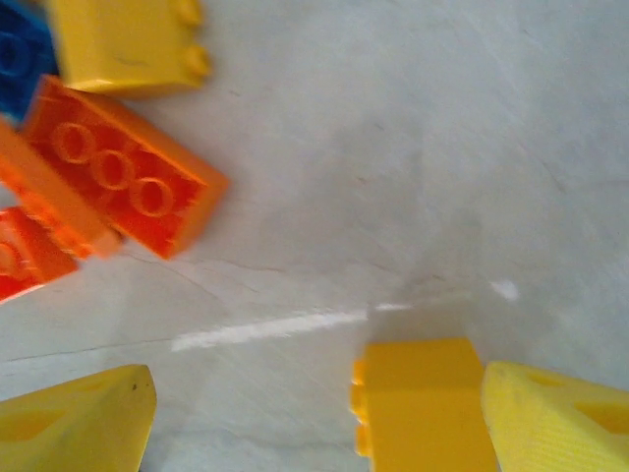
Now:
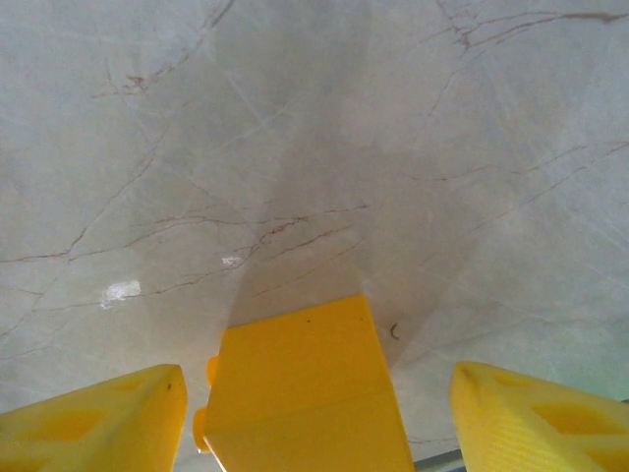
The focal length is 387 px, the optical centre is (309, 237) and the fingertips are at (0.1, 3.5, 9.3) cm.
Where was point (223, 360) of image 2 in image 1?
[371, 361]
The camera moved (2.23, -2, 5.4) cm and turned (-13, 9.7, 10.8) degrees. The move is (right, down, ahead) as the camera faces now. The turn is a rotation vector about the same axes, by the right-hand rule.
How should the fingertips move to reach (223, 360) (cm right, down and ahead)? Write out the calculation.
Same point in image 1: (371, 361)
Lens distortion: small
Without the rotation = (371, 361) rotated by (13, -9.7, -10.8) degrees = (317, 262)
Disparity in y = 262 - 360 = -98 px
Pixels from centre = 262 - 237 = 25 px
Depth = (focal length * move down - pixels from centre * move ahead) / disparity = (387 * (-2) - 25 * 5.4) / (-98) = (-774 - 135) / (-98) = -909 / (-98) = 9.3 cm
Right of the camera = (x - centre x) * depth / focal length = (223 - 309) * 9.3 / 387 = -2.1 cm
Down from the camera = (y - centre y) * depth / focal length = (360 - 237) * 9.3 / 387 = 3.0 cm
From the fingertips = (right, down, depth) - fingertips = (-2.1, 3.0, 9.3) - (0.1, 3.5, 9.3) = (-2.2, -0.5, 0.0) cm
Would the fingertips close on that exact spot? maybe
